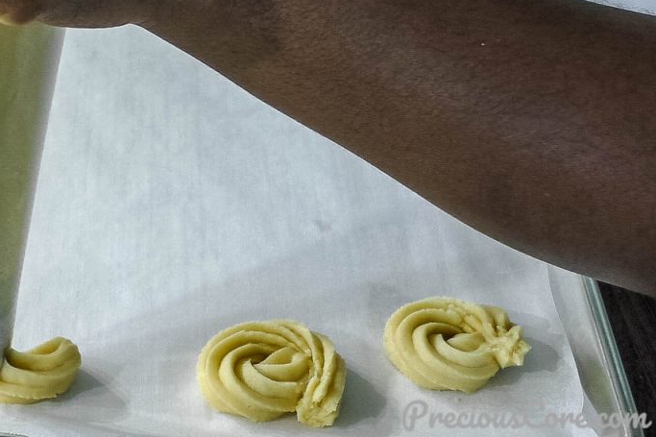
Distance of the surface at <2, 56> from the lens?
49.3 centimetres.
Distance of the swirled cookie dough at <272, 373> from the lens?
61.6 centimetres.
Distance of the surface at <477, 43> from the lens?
48.6 centimetres.
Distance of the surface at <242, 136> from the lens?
75.4 centimetres.
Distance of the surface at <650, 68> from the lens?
47.7 centimetres.
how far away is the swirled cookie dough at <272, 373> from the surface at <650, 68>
22.5 centimetres.
